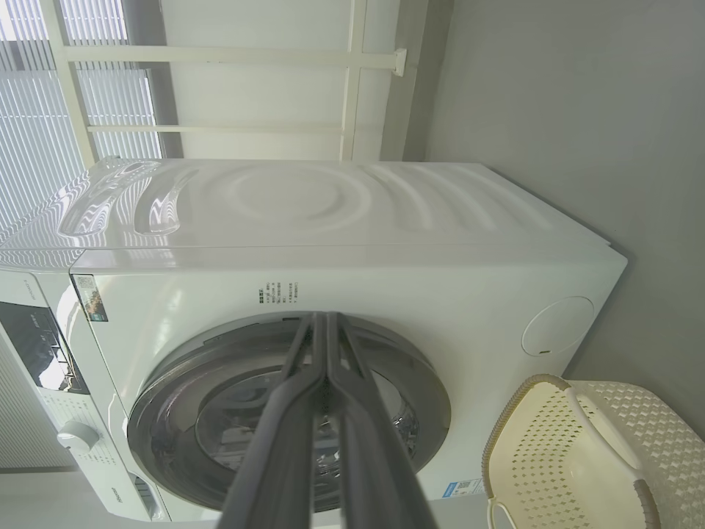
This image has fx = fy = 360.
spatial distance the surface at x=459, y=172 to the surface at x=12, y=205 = 1634 mm
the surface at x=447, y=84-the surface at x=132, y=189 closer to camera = the surface at x=132, y=189
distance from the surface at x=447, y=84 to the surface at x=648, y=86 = 696 mm
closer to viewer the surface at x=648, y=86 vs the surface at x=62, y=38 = the surface at x=648, y=86
